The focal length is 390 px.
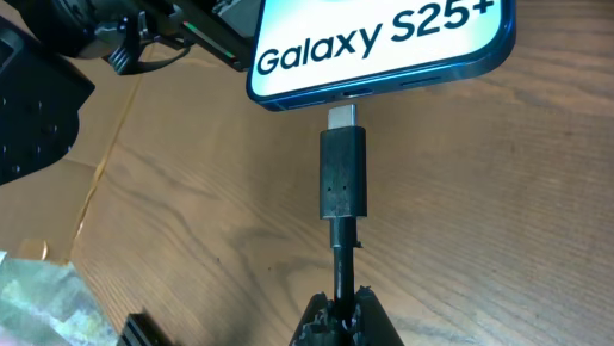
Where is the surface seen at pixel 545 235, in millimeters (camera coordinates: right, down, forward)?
(165, 43, 255)

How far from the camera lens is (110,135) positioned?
0.847m

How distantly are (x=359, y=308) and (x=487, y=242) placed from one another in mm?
237

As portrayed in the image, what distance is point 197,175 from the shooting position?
578mm

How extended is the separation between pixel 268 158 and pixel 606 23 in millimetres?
349

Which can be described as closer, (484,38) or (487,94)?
(484,38)

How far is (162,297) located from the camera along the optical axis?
21.83 inches

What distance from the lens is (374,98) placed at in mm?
393

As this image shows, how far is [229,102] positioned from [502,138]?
39.4cm

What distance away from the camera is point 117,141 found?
2.708 ft

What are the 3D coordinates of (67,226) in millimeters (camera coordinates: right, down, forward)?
(-495, 111, 829)

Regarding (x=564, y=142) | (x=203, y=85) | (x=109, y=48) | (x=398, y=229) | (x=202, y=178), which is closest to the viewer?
(x=109, y=48)

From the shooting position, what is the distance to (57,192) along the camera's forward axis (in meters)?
0.810

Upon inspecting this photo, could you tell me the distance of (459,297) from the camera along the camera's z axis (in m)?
0.283

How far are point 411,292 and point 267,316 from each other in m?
0.171

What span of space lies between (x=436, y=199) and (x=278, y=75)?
24.8 centimetres

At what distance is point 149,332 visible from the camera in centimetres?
53.4

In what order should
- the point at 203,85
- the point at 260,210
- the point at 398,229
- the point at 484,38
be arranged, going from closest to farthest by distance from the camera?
the point at 484,38, the point at 398,229, the point at 260,210, the point at 203,85

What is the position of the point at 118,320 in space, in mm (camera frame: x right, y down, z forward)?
(-296, 233, 620)

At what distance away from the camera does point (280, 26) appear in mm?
108

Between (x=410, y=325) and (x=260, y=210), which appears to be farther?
(x=260, y=210)

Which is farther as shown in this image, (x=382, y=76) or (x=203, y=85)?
(x=203, y=85)

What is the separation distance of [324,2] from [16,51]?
0.529ft
